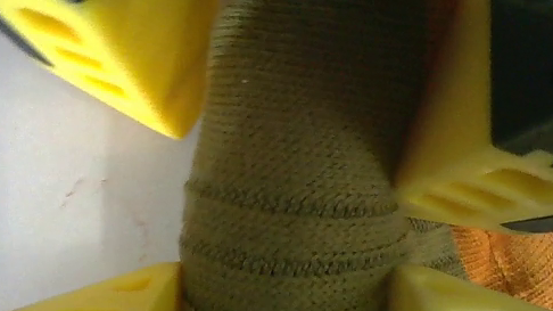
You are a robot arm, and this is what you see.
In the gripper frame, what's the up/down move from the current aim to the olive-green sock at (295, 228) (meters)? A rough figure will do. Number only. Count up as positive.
0.02

